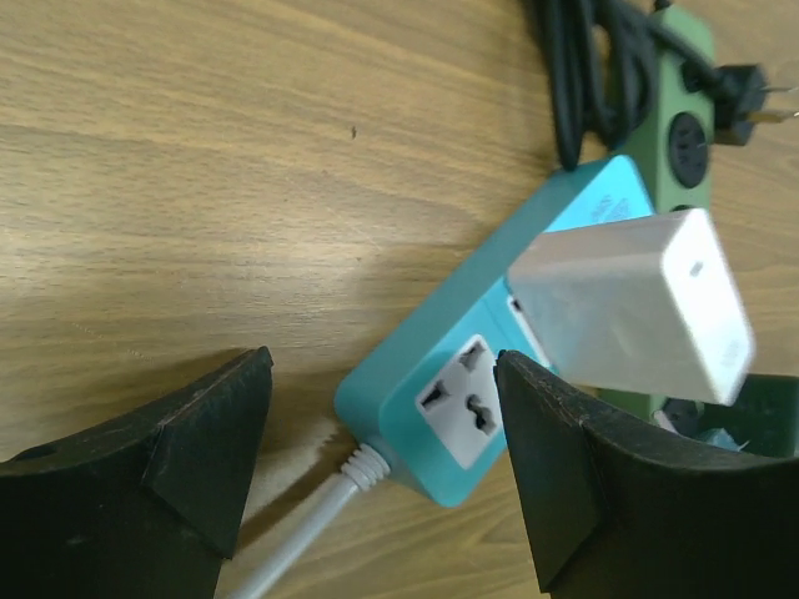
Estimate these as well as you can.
If the gripper drifted off the teal strip and ended up over the white adapter, which way did it drift, right or left? right
Suppose the picture is reflected across a vertical line. Would the white adapter then sit to the left or right of the teal strip? left
